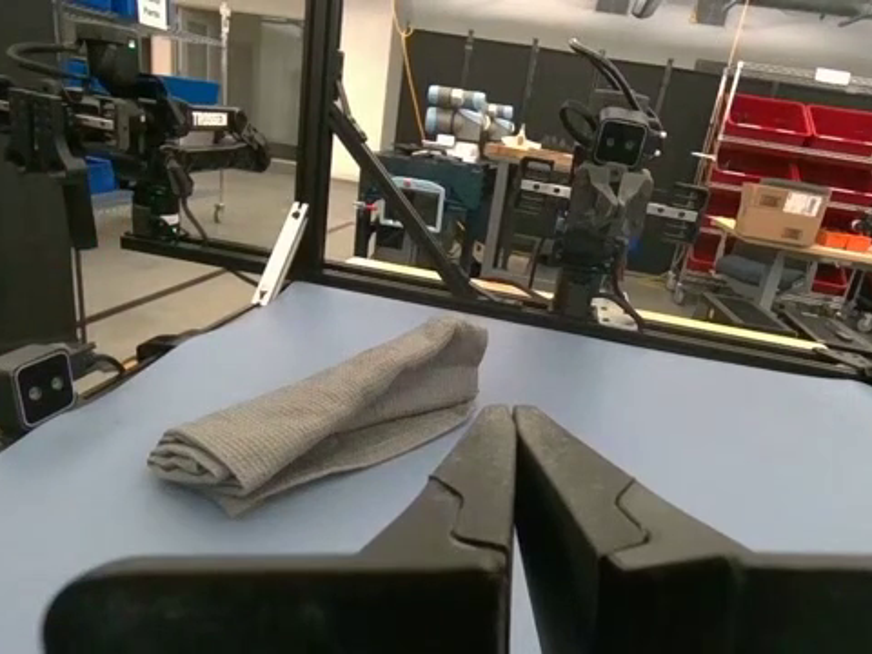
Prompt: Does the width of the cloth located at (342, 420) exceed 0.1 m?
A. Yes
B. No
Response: B

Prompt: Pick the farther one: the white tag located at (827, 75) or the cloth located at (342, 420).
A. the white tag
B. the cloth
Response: A

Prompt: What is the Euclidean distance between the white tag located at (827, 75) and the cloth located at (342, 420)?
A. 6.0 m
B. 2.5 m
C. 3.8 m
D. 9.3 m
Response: C

